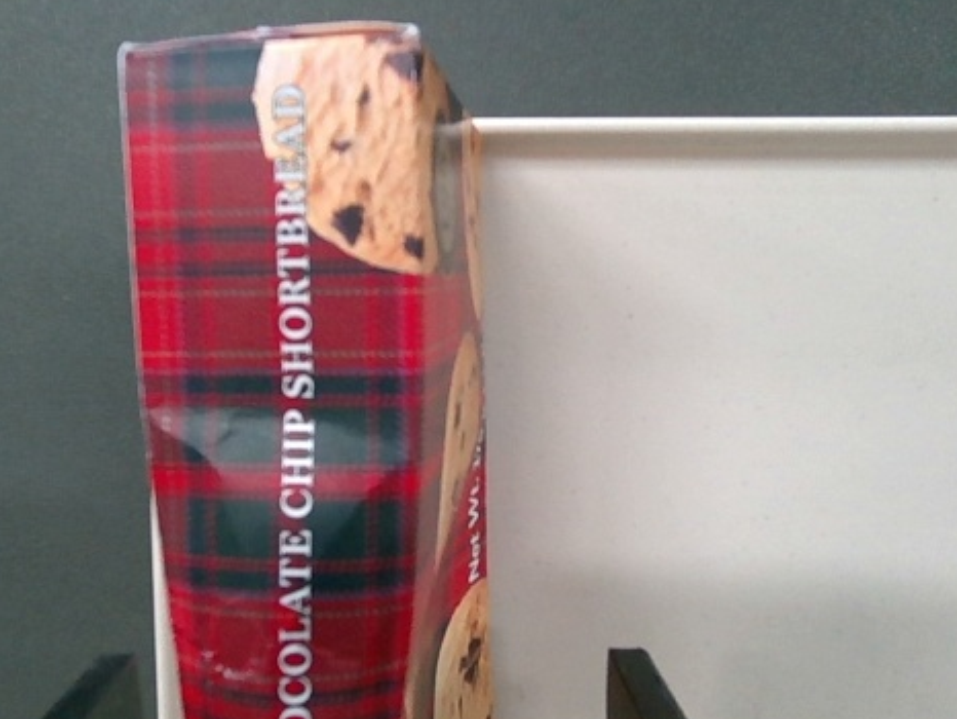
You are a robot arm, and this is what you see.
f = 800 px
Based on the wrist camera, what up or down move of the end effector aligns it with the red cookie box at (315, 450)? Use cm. up: 5.3 centimetres
